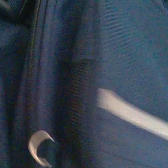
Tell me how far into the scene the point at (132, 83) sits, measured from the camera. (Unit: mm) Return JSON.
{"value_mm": 181}
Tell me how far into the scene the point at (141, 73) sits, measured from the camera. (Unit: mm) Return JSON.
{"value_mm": 194}
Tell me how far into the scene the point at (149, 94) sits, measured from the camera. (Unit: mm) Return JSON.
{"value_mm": 195}
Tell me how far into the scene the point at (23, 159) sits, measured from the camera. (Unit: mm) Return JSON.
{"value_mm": 134}
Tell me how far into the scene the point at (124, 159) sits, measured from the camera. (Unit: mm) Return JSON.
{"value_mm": 151}
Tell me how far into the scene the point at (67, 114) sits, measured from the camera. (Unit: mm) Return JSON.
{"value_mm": 144}
